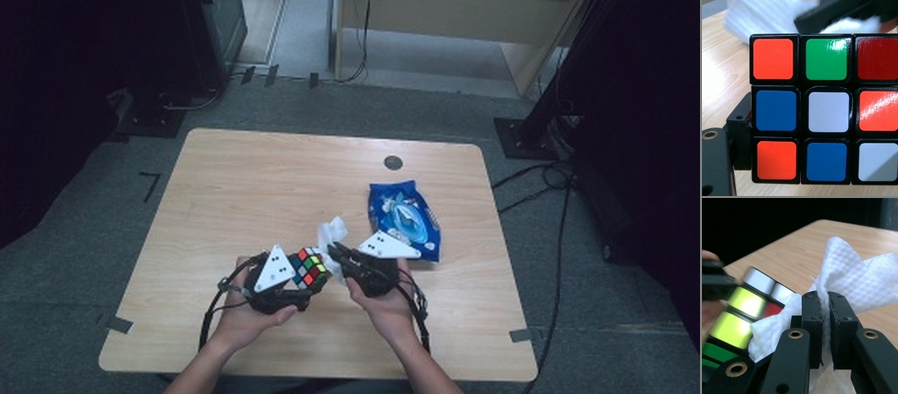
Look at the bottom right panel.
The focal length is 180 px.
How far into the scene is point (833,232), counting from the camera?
Estimated at 50.3 centimeters.
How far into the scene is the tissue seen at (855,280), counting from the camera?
Estimated at 12.0 centimeters.
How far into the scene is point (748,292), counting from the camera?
Estimated at 14.9 centimeters.
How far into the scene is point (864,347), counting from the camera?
Estimated at 6.2 centimeters.
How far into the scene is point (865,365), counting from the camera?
Estimated at 6.0 centimeters.
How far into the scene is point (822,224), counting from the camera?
Estimated at 57.3 centimeters.
